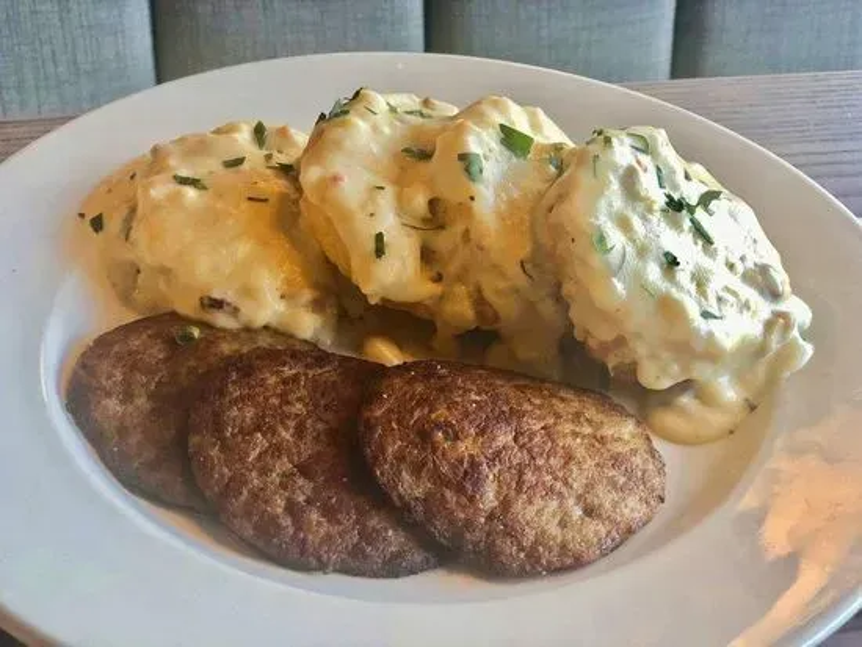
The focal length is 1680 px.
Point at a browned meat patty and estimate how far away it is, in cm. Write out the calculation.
Location: (511, 464)
Opposite edges: (361, 420), (655, 508)
Apparent size = √((655 − 361)² + (508 − 420)²) = 307 px
True size ≈ 7.5 cm
Depth = focal length × true size ÷ apparent size = 1680 × 7.5 ÷ 307 = 41.0 cm
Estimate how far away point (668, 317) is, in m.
0.434
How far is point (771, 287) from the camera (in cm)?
45.9
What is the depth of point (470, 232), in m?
0.442
